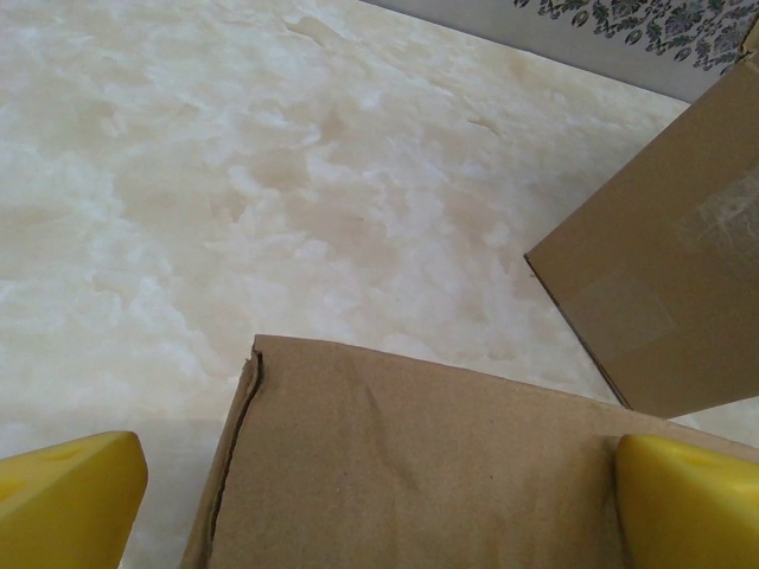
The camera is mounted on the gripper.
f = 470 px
Distance from the fingertips to the closed cardboard box near 415,475: 9mm.
